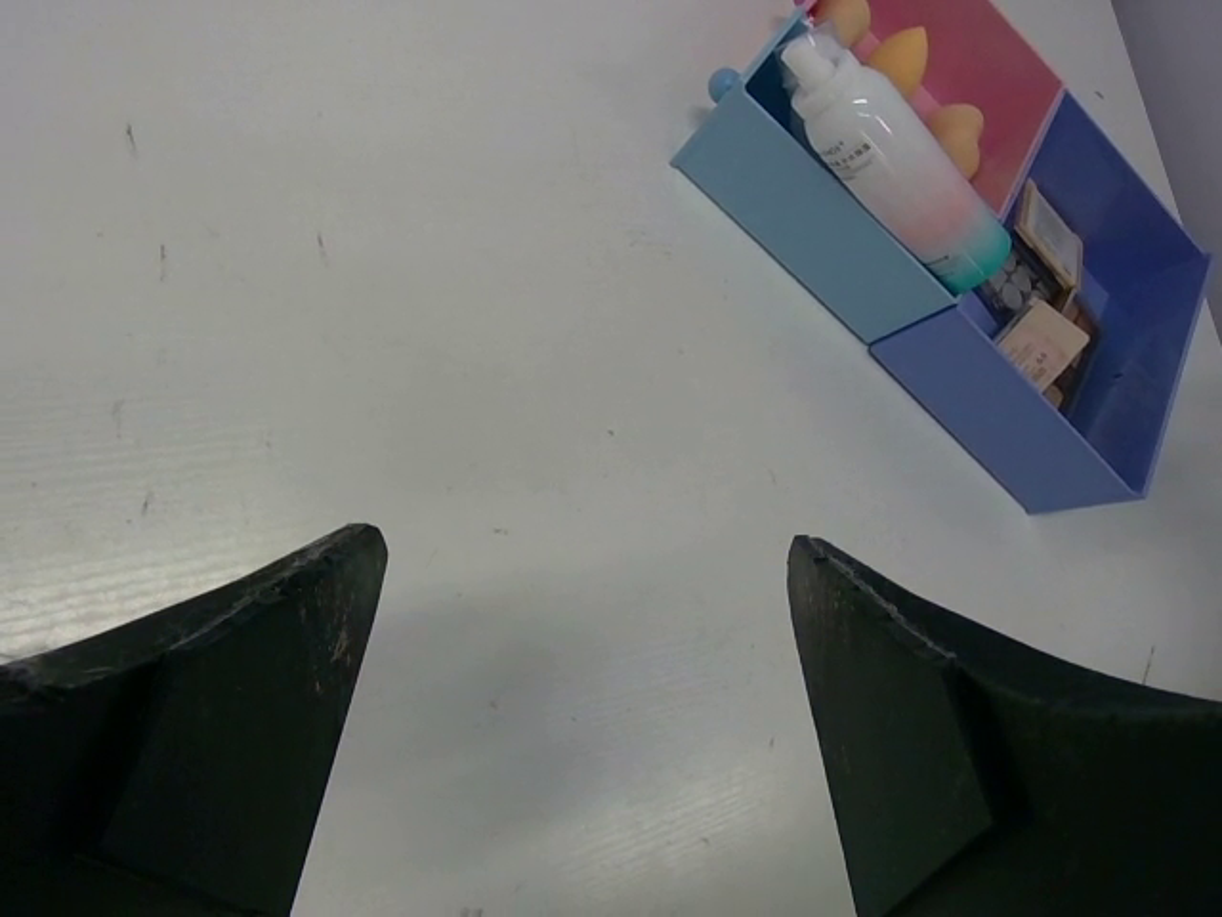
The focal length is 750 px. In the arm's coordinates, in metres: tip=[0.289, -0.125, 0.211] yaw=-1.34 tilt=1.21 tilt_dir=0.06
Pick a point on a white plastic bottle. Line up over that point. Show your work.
White plastic bottle: pixel (863, 128)
Spot straight below the gripper: (404, 619)
Gap right in the picture ~ 0.170 m
Gap up in the picture ~ 0.225 m
Picture right, in the arm's axes = (cos(yaw), sin(yaw)) = (cos(-1.34), sin(-1.34)) = (0.229, -0.973)
Picture up, in the arm's axes = (-sin(yaw), cos(yaw)) = (0.973, 0.229)
Move = gap right * picture right + gap up * picture up = 0.170 * (0.229, -0.973) + 0.225 * (0.973, 0.229) = (0.258, -0.114) m
Target = tip + move = (0.289, -0.125) + (0.258, -0.114) = (0.547, -0.239) m
Length of the move = sqrt(0.258**2 + (-0.114)**2) = 0.282 m
Lined up already (within 0.02 m)? 0.282 >= 0.02, so no
